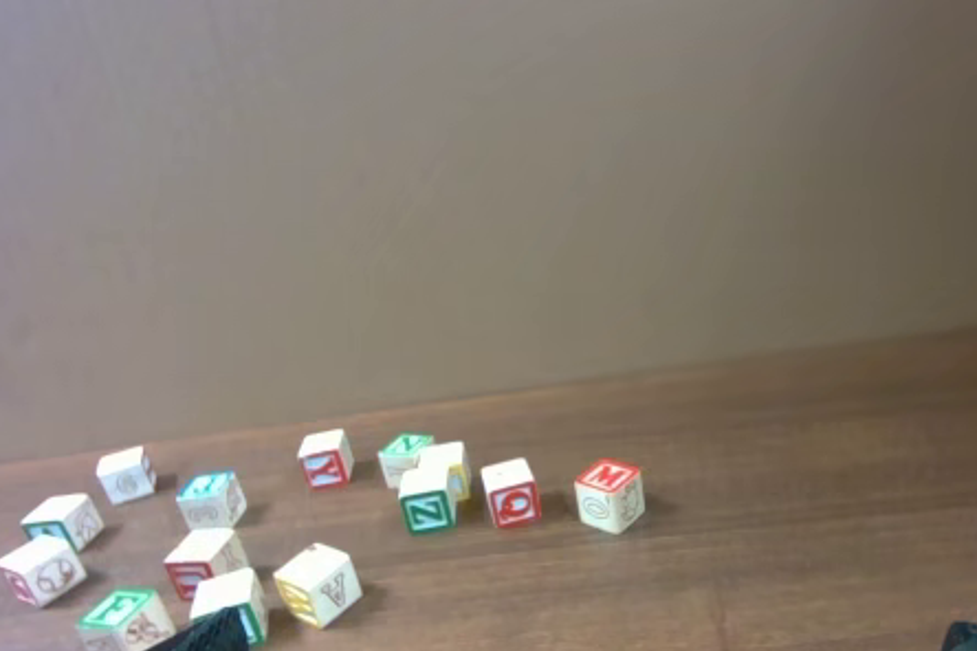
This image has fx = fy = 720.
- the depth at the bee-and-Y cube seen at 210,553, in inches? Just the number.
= 16.4
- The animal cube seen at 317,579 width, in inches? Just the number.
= 1.6
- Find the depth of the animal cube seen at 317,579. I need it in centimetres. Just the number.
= 38.2
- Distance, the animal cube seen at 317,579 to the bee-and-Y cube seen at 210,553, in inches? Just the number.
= 3.3
